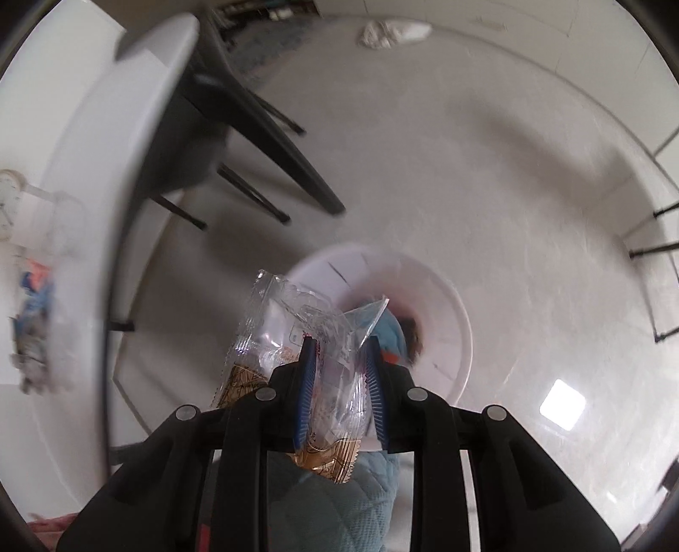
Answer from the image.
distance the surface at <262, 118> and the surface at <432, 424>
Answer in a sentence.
A string stretched from the surface at <262, 118> to the surface at <432, 424> would measure 50.4 cm.
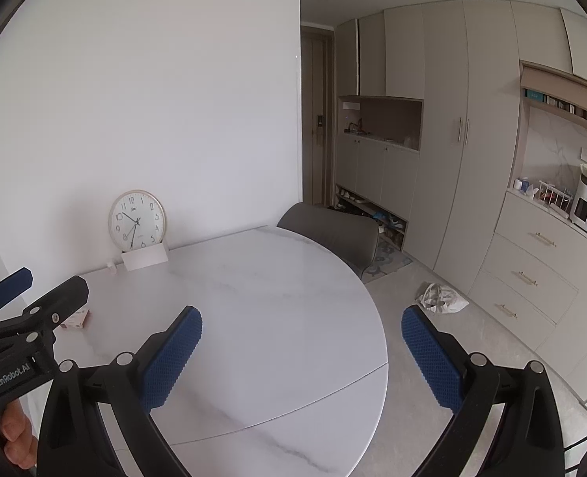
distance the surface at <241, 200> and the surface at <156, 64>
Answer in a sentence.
A string stretched from the surface at <241, 200> to the surface at <156, 64> would measure 66.8 cm.
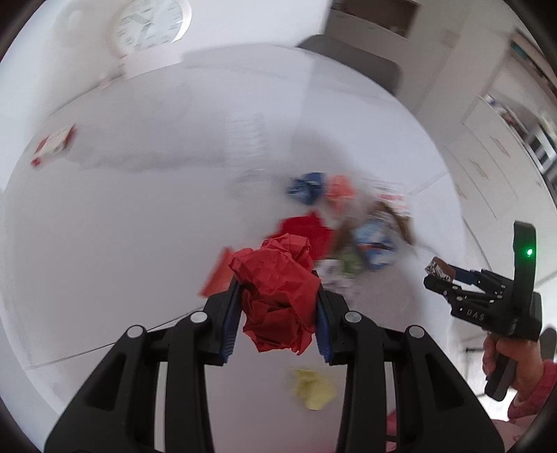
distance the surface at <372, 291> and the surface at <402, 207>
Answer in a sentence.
A string stretched from the surface at <372, 291> to the surface at <402, 207> would measure 15.7 cm.
